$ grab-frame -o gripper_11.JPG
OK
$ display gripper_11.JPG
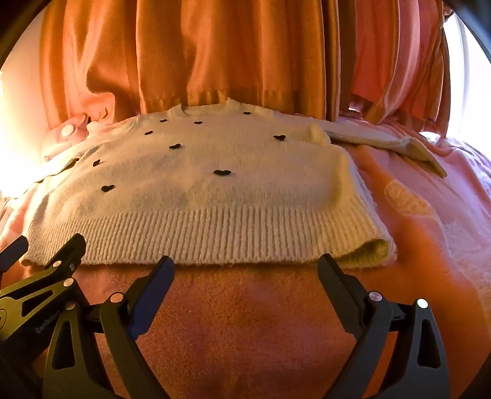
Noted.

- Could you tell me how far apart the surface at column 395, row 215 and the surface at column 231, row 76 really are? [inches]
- 20.9 in
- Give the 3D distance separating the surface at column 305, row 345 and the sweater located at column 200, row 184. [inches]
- 7.7 in
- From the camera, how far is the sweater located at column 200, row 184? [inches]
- 8.6 in
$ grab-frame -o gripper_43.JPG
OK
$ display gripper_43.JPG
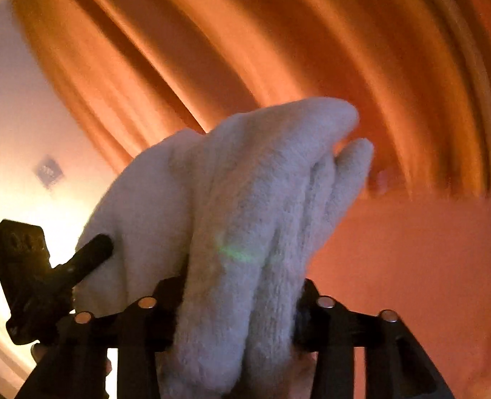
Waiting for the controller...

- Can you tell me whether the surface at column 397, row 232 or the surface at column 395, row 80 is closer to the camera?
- The surface at column 395, row 80
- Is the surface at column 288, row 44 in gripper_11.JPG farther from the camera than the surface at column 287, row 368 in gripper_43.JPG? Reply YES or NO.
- YES
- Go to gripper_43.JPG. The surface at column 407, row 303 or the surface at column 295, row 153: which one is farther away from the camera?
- The surface at column 407, row 303
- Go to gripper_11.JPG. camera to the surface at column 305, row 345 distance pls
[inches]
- 4.2 in
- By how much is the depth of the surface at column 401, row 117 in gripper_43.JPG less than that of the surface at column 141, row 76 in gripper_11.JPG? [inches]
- 4.3 in
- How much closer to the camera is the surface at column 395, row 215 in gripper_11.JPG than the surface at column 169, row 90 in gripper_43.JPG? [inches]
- 9.7 in
